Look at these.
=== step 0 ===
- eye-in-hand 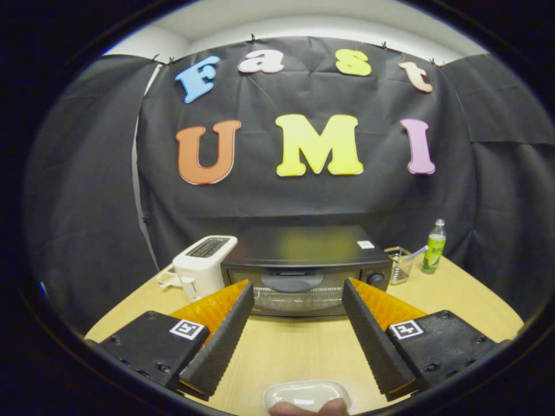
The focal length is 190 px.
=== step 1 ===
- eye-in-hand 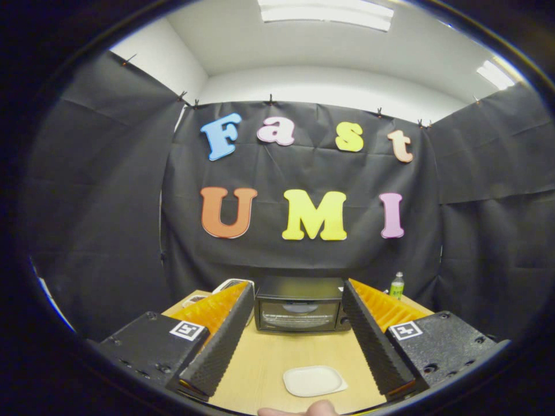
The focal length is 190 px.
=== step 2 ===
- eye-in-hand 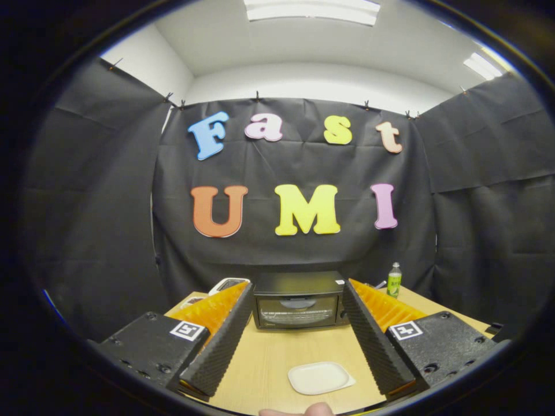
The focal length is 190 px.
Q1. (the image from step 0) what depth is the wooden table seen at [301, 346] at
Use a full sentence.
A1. In camera coordinates, the wooden table seen at [301, 346] has a depth of 27.0 cm.

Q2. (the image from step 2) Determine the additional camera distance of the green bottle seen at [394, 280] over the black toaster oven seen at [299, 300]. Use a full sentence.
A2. The green bottle seen at [394, 280] is more remote from the camera than the black toaster oven seen at [299, 300] by 14.2 cm.

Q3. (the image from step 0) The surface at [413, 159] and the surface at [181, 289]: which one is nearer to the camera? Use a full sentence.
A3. Comparing how far the surface at [413, 159] and the surface at [181, 289] are from the camera, the nearer is the surface at [181, 289].

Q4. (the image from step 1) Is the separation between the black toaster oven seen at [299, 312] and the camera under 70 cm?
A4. yes

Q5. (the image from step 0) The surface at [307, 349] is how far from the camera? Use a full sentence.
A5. The distance between the lens and the surface at [307, 349] is 26.0 cm.

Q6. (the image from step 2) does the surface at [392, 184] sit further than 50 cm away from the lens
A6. yes

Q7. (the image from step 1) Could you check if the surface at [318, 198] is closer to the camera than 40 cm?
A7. no

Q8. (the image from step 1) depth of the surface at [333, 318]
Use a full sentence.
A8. The z-distance from the camera to the surface at [333, 318] is 49.0 cm.

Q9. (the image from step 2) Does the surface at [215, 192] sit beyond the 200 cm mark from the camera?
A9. no

